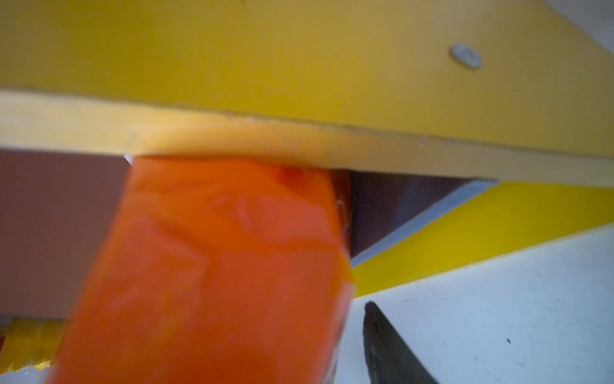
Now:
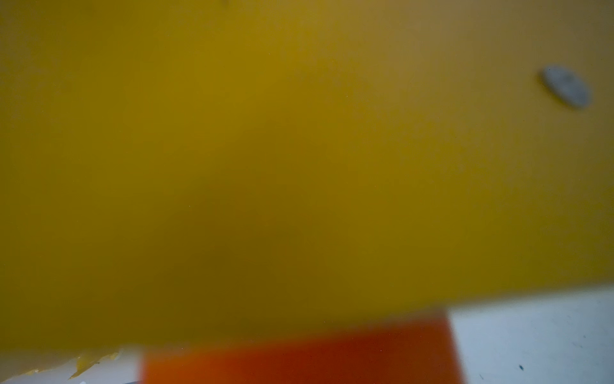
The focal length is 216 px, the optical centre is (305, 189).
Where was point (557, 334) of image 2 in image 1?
[537, 300]
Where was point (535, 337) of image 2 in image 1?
[520, 307]
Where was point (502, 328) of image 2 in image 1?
[491, 303]
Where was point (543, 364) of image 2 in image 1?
[528, 332]
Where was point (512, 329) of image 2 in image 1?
[500, 303]
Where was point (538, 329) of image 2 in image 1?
[521, 298]
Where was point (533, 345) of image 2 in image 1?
[518, 314]
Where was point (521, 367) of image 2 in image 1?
[510, 338]
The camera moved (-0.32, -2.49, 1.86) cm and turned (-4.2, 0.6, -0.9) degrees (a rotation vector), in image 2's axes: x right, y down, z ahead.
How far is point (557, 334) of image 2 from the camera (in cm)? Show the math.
Same point in image 1: (537, 300)
Lens distortion: small, but non-square pixels can throw off triangulation
Depth by eye ≈ 14.5 cm
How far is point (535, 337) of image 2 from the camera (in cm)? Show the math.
Same point in image 1: (520, 307)
Lens distortion: small, but non-square pixels can throw off triangulation
Depth by eye ≈ 15.5 cm
